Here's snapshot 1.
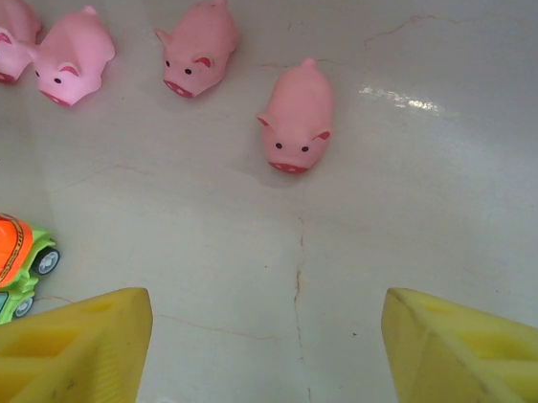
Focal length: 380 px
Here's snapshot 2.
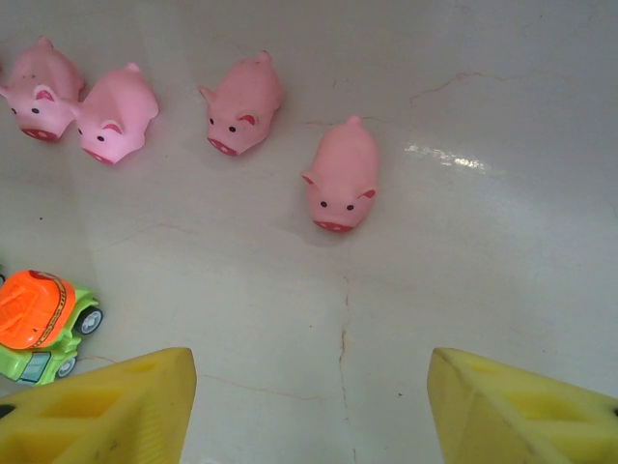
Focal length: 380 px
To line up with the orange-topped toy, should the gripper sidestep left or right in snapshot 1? left
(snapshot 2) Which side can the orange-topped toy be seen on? left
